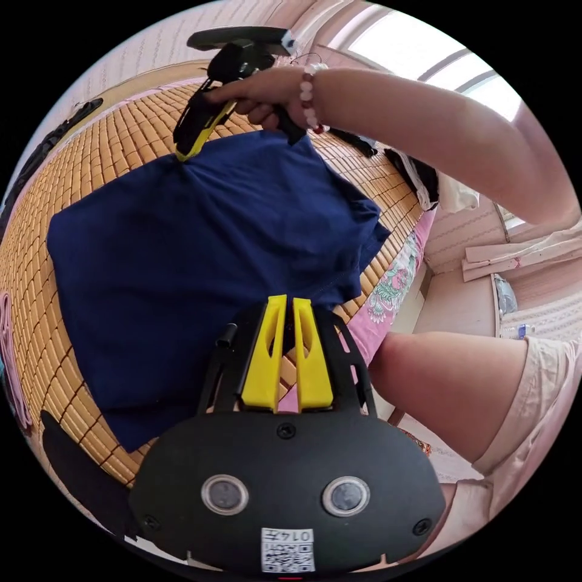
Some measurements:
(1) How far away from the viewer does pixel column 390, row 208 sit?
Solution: Maybe 15.4 inches.
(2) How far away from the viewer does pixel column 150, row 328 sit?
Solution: Maybe 5.9 inches.
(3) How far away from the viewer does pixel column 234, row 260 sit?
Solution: Maybe 7.9 inches.
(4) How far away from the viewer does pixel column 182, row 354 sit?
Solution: Maybe 6.3 inches.
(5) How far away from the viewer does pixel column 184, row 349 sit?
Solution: Maybe 6.3 inches.
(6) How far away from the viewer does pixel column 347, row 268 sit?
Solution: Maybe 10.0 inches.
